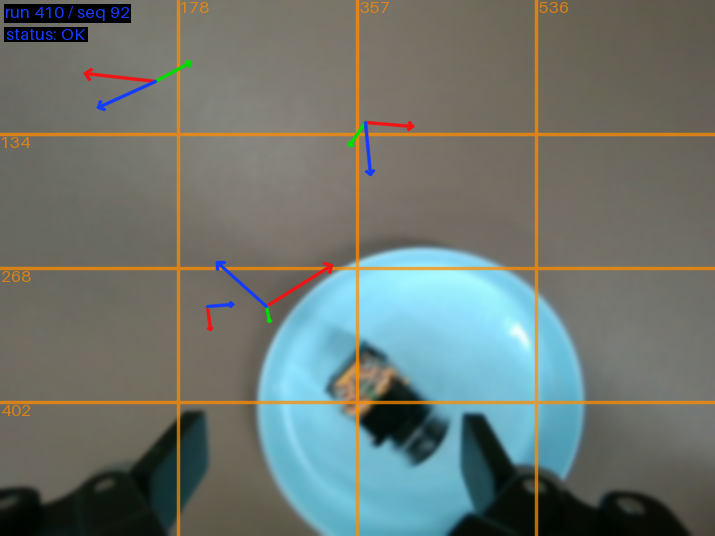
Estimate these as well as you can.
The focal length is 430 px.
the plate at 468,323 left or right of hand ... Right.
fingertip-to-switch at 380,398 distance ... 0.074 meters.
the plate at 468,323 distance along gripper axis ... 0.097 meters.
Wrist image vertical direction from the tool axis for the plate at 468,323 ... Up.
